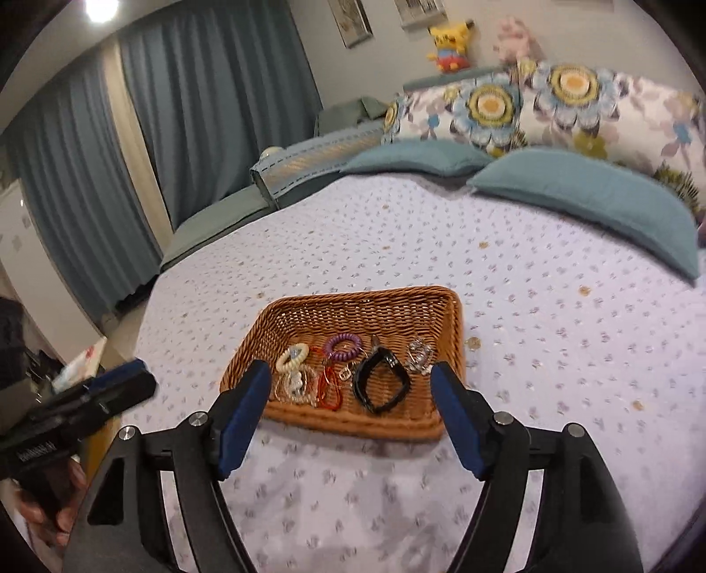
lens-to-spot at [485, 308] distance ... 0.37 metres
depth order the spot at [133, 247] vs the spot at [465, 433] - farther ... the spot at [133, 247]
the spot at [307, 131] distance from lens ... 2.09 metres
the spot at [291, 134] z-depth ... 2.04 metres
